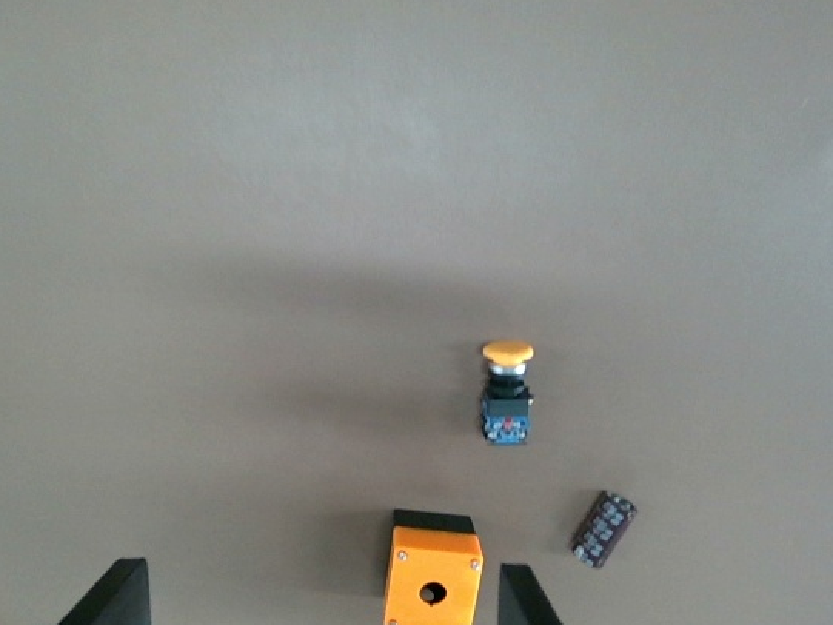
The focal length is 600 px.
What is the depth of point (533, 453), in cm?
51.0
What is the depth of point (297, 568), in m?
0.545
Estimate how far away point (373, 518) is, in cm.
52.9
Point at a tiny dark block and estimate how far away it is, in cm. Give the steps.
Pixel: (602, 528)
Edge pixels: (581, 561), (621, 497)
Apparent span = √((621 − 581)² + (561 − 497)²) = 75 px
Real span ≈ 6.5 cm
Distance = focal length × real span / apparent span = 600 × 6.5 / 75 = 52.0 cm
